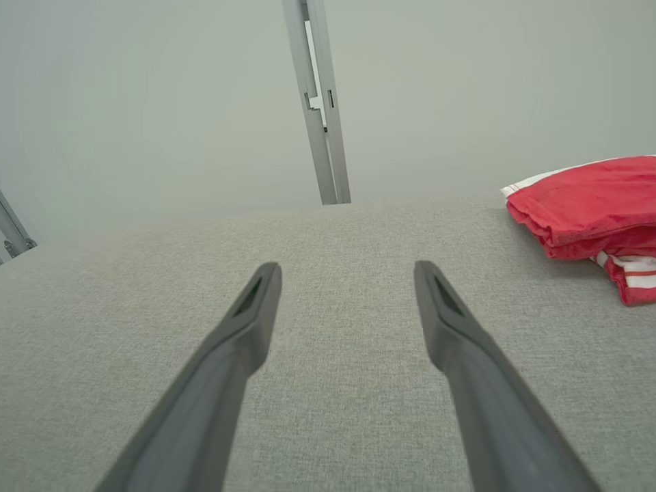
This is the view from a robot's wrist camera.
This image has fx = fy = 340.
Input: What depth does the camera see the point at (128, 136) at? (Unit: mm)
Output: Close to 861 mm.
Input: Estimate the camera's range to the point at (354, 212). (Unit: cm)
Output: The point at (354, 212) sits about 46.8 cm away.
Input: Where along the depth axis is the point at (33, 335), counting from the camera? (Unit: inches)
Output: Depth: 13.4 in.
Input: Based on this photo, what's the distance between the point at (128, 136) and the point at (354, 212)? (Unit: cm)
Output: I'd say 71.3 cm.
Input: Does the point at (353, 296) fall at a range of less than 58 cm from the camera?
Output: yes
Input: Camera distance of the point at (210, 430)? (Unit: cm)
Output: Roughly 6.1 cm.
